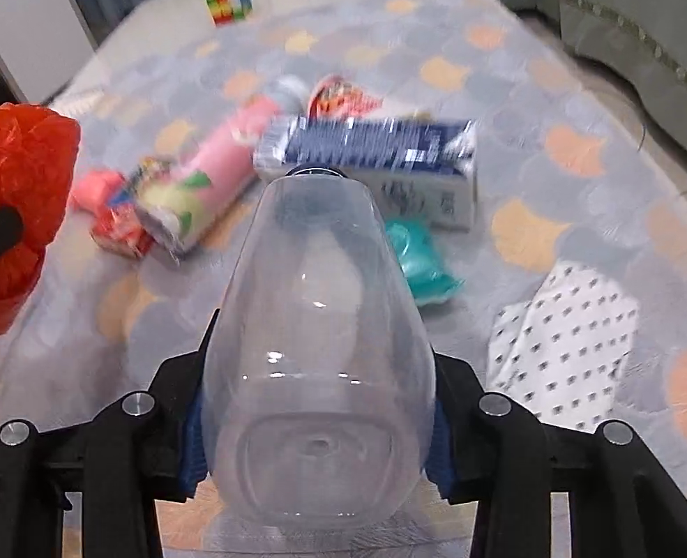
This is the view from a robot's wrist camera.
Check whether the camera can see a pink canister. Yes.
Point to the colour cube, then give the depth in centimeters. column 230, row 1, 55.5 cm
Quick one: depth of the surface at column 412, row 446? 8.0 cm.
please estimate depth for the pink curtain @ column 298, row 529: This photo doesn't show any pink curtain.
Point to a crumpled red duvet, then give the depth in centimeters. This photo doesn't show any crumpled red duvet.
What's the distance from my viewpoint to the patterned tablecloth @ column 563, row 102? The depth is 30.3 cm.
